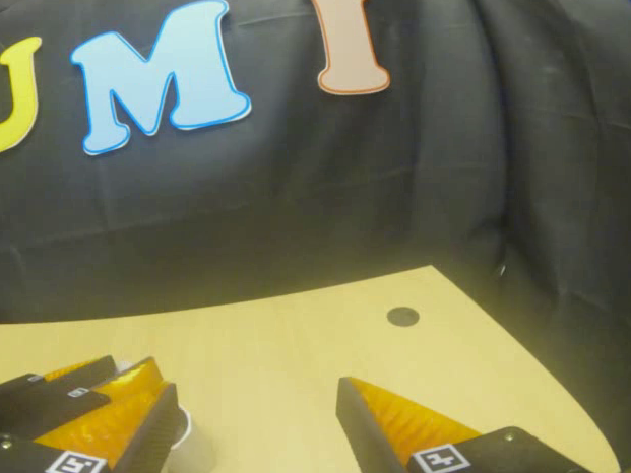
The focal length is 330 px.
How distant is the point at [15, 295] from the point at [343, 453] in centimetres? Just the number.
=> 84.5
What is the distance between the camera and the point at [321, 435] in centimetres? Just the number.
=> 29.6
If you measured from the camera, how much farther would the point at [177, 341] be than the point at [243, 407] in centimetres? Just the number.
=> 12.8
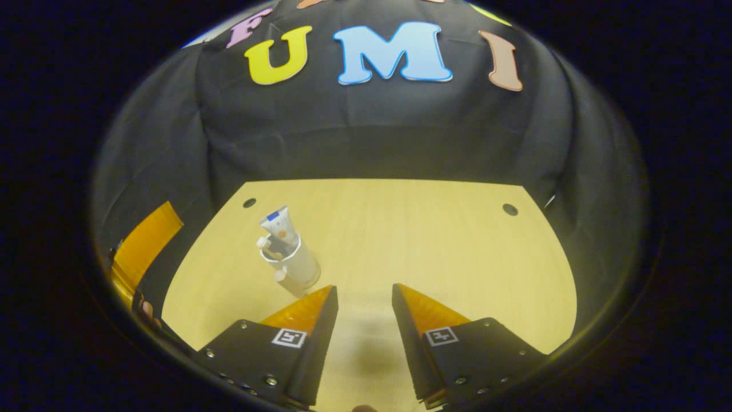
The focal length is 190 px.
How distant is the point at [273, 179] from the point at [438, 289] in centimetres? Just the number.
=> 80.2
What is the distance between the camera and the point at [321, 269] in centimetres? Just the number.
=> 34.5
If you measured from the camera, how much farther would the point at [211, 210] be than the point at [473, 175] in centimetres? Just the number.
=> 14.6
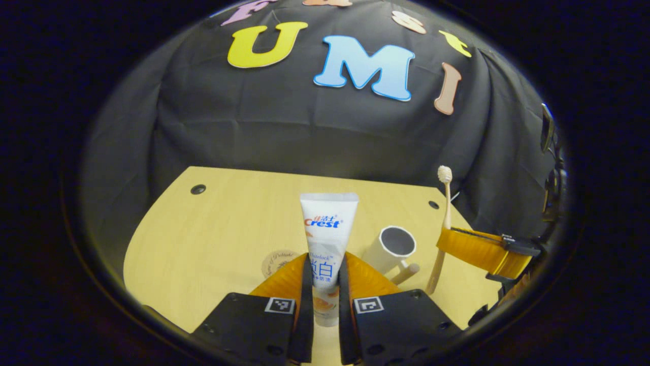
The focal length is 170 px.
How distant is the point at [326, 225] from the point at [332, 207] in centimetres? Just the number.
=> 1.4
What is the distance between the camera and the point at [409, 127] in centimetres? Just the number.
=> 61.6
If you measured from the camera, how much farther would the point at [276, 254] be than the point at [332, 207] in centimetres? Just the number.
=> 24.0
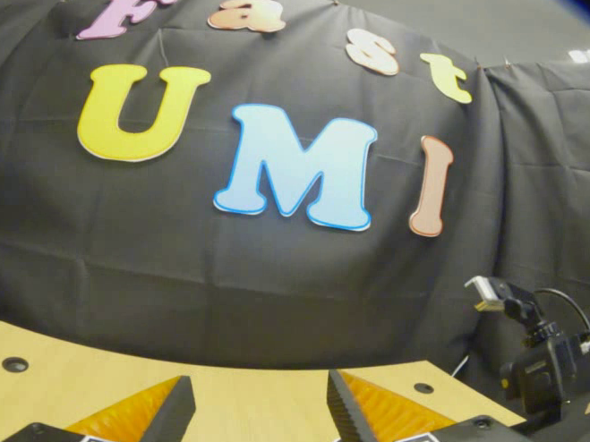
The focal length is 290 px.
How distant is the point at [229, 369] from the point at [267, 334] in centimetres? Just the number.
=> 14.8
What is the distance between the camera and the point at [267, 334] in centimetres? Just the number.
=> 68.7
If you measured from the camera, how much farther would the point at [106, 245] be than the point at [315, 398] in centimetres? Just the number.
=> 8.0
